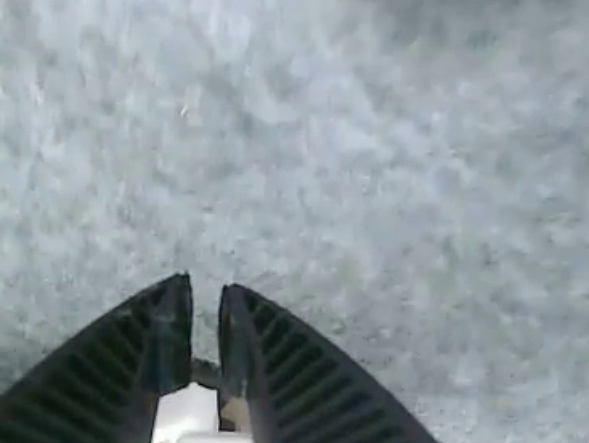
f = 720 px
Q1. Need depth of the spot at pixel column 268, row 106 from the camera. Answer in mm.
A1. 179mm

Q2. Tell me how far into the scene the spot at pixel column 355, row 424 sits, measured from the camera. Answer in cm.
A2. 9.1cm

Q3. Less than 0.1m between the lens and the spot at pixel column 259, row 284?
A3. Nope

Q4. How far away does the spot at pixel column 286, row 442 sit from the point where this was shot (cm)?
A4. 9.0cm

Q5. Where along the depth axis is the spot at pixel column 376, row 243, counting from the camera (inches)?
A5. 8.0in

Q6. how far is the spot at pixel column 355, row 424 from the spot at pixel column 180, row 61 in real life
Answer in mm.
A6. 109mm

